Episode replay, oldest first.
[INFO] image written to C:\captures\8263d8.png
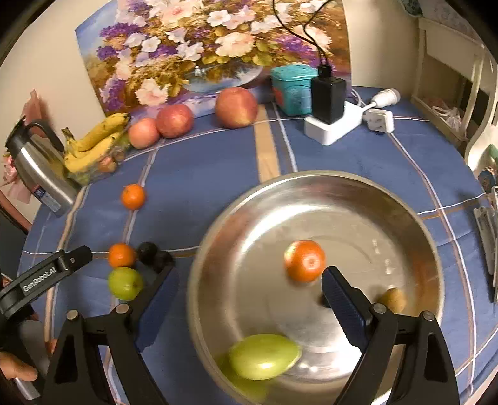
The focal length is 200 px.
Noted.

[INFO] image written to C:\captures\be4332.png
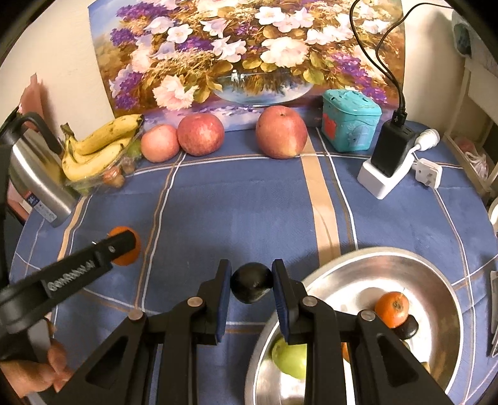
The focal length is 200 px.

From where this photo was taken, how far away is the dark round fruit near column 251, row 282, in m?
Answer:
Seen from the camera, the dark round fruit near column 251, row 282 lies at a depth of 0.101 metres.
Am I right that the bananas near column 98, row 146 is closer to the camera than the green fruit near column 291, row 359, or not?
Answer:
No
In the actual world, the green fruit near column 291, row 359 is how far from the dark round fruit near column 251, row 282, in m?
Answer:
The distance separating the green fruit near column 291, row 359 and the dark round fruit near column 251, row 282 is roughly 0.074 metres.
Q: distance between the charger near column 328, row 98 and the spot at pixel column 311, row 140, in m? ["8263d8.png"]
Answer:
As the crow flies, the charger near column 328, row 98 to the spot at pixel column 311, row 140 is 0.074 metres.
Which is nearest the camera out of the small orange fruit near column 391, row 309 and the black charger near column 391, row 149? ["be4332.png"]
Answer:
Looking at the small orange fruit near column 391, row 309 and the black charger near column 391, row 149, what sits nearer the lens is the small orange fruit.
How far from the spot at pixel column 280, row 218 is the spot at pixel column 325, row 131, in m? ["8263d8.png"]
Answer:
Measured point to point, the spot at pixel column 325, row 131 and the spot at pixel column 280, row 218 are 0.148 metres apart.
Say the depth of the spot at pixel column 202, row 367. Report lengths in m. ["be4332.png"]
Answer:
Relative to the camera, the spot at pixel column 202, row 367 sits at a depth of 0.128 metres.
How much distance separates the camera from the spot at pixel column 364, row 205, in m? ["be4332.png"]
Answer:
Seen from the camera, the spot at pixel column 364, row 205 lies at a depth of 0.213 metres.
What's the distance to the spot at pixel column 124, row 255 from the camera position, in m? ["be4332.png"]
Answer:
The depth of the spot at pixel column 124, row 255 is 0.146 metres.
